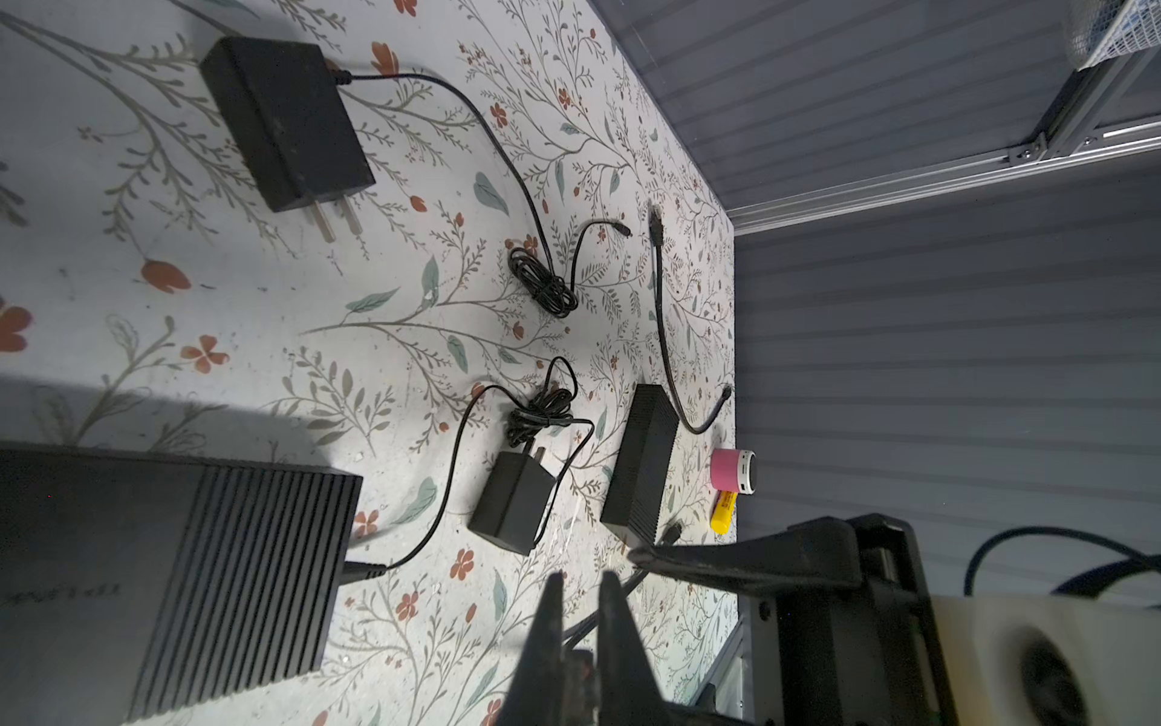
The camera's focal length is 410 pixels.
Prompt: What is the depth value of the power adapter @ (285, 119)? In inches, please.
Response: 5.8 in

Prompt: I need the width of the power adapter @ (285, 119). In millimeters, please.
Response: 41 mm

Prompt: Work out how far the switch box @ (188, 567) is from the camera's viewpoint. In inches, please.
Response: 4.8 in

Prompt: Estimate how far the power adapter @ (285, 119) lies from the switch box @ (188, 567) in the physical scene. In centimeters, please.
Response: 14.1 cm

